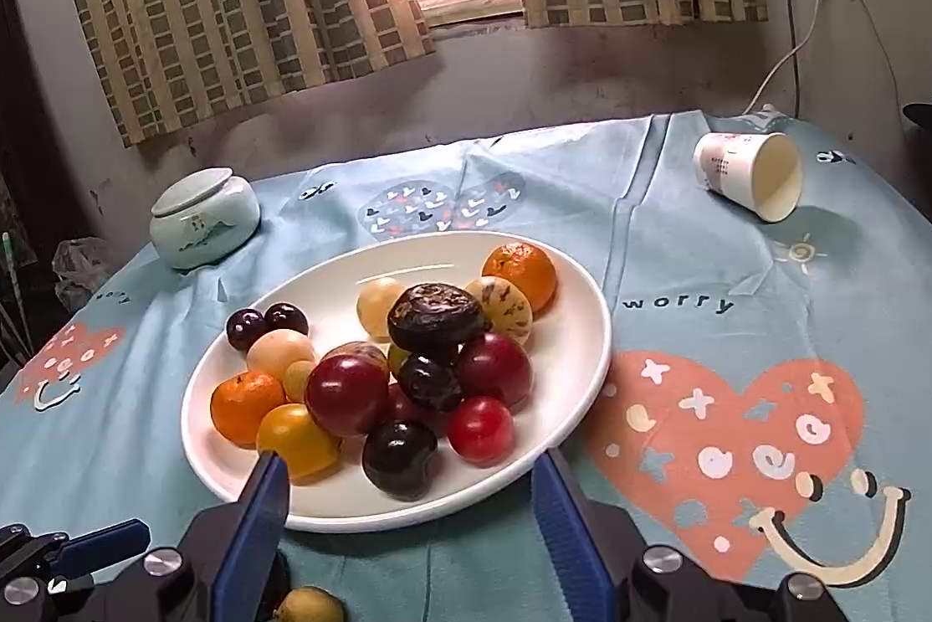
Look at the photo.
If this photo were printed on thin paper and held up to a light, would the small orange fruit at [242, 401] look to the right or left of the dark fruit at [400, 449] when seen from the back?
right
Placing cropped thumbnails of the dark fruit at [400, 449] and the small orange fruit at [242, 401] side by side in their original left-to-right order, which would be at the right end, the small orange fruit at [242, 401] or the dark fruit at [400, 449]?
the dark fruit
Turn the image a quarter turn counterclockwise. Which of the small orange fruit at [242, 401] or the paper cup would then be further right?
the small orange fruit
